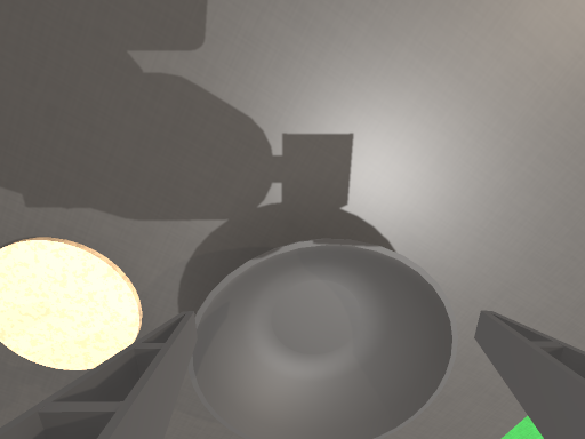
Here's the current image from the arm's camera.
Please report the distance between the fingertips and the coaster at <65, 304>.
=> about 18.1 centimeters
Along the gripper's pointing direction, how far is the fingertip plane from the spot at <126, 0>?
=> about 8.5 centimeters
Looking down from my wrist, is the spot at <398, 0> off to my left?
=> nope
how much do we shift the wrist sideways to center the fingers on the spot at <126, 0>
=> left by 8.9 centimeters
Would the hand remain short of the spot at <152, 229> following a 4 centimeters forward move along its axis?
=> yep
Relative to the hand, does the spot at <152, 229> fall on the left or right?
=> left
